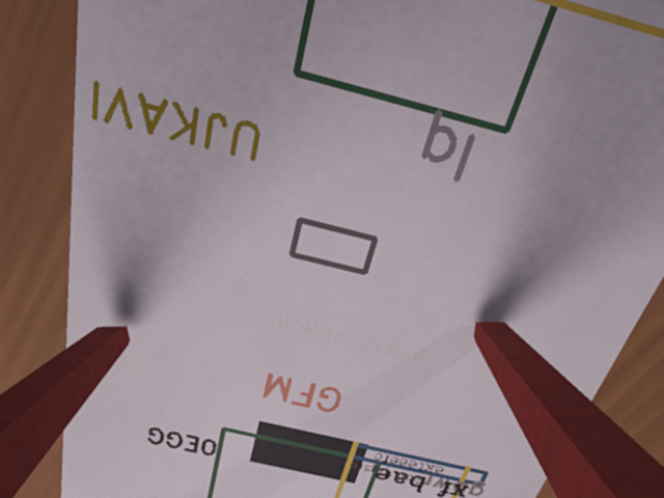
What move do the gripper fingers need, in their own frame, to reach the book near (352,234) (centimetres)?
Approximately 1.3 cm to the right, 2.5 cm up and 0.3 cm forward.
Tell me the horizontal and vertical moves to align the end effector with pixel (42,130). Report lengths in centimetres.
Move 8.0 cm to the left and 4.7 cm up.
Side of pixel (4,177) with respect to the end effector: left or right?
That's left.
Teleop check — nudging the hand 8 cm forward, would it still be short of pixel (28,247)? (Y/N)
N
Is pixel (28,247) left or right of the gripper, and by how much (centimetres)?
Roughly 9.4 cm to the left.
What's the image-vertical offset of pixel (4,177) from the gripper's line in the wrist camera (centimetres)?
A correction of 3.2 cm up.
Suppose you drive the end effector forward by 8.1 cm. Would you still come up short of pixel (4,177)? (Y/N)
N
